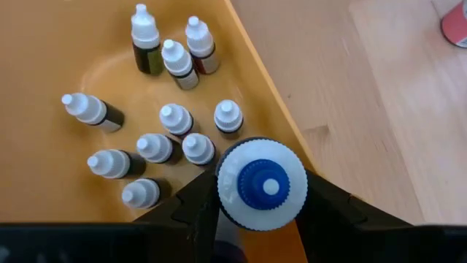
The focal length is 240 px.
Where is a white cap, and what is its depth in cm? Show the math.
Location: (241, 208)
Opposite edges: (258, 137), (266, 230)
Size in the image = √((266 - 258)² + (230 - 137)²) = 93 px
Physical size ≈ 2.9 cm
Distance = focal length × physical size / size in the image = 240 × 2.9 / 93 = 7.5 cm
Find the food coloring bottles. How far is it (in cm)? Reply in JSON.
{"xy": [175, 118], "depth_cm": 13.4}
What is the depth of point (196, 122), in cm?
17.5
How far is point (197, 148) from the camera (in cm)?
13.7
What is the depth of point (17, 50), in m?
0.133
